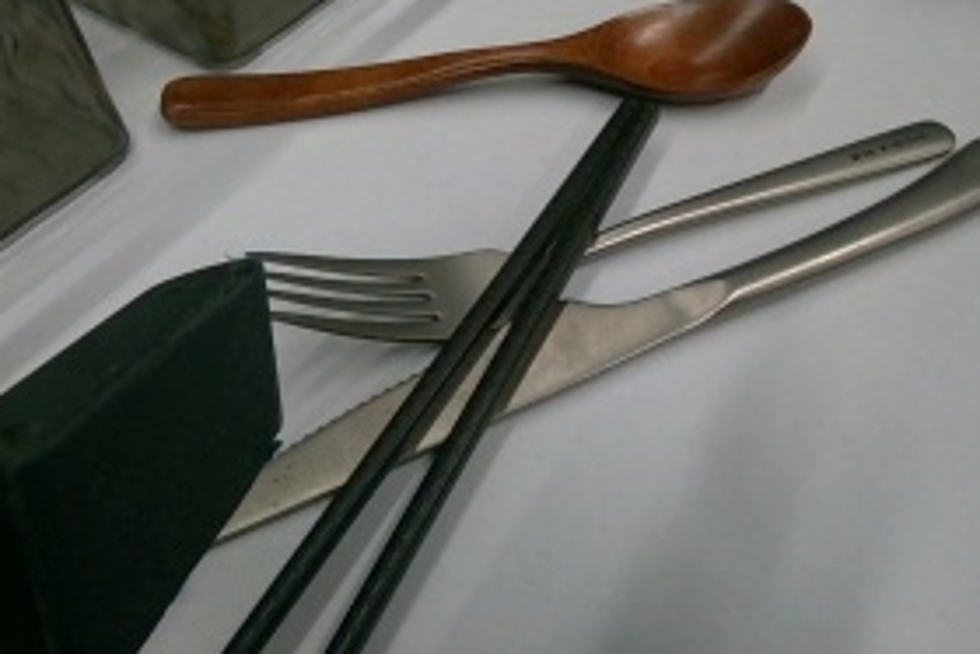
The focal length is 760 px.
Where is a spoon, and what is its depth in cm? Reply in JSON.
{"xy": [684, 50], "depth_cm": 21.8}
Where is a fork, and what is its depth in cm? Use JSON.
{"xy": [393, 299], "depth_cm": 17.0}
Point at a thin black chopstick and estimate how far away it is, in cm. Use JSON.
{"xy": [537, 306], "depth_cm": 17.2}
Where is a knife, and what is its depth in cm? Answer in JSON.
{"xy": [600, 333], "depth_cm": 17.1}
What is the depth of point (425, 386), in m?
0.16
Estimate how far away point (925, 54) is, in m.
0.25
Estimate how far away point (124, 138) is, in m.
0.20
